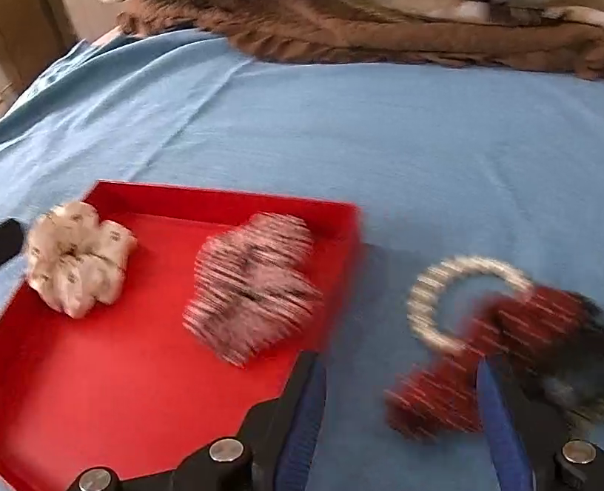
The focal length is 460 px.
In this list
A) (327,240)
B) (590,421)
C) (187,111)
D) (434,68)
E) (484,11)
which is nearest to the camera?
(590,421)

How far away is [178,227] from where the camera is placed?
34.5cm

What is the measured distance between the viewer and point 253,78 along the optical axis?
0.501m

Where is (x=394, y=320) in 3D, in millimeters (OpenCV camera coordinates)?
(52, 43, 252)

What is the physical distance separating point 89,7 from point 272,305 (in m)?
1.206

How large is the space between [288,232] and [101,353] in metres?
0.153

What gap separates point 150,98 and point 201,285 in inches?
14.00

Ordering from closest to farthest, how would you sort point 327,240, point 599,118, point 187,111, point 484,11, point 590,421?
point 590,421
point 327,240
point 599,118
point 484,11
point 187,111

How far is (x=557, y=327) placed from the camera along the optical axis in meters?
0.174

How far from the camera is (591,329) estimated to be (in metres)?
0.177

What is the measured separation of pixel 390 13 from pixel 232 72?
0.195 metres

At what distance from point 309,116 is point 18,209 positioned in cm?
33.8

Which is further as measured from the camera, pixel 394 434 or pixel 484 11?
pixel 484 11

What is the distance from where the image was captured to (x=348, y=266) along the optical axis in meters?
0.267

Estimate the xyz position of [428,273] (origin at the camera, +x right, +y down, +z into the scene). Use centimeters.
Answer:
(7.6, 1.7, 26.6)

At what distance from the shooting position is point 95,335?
29.4cm

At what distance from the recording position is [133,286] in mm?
314

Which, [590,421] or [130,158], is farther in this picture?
[130,158]

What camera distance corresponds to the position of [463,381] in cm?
16.7

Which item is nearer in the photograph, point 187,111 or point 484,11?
point 484,11

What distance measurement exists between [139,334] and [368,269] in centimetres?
15.7

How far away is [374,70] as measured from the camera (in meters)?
0.455

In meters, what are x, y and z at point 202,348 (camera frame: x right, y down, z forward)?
(-0.062, 0.061, 0.267)
